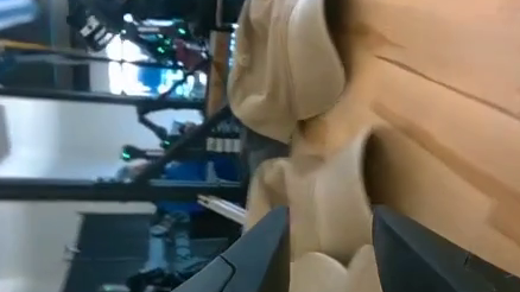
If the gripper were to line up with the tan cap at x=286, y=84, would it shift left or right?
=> The answer is left.
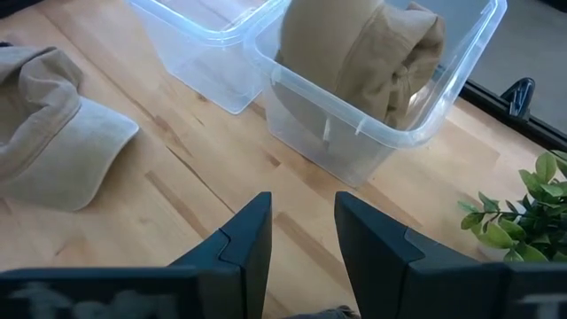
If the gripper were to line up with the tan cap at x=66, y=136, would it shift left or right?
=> The answer is left.
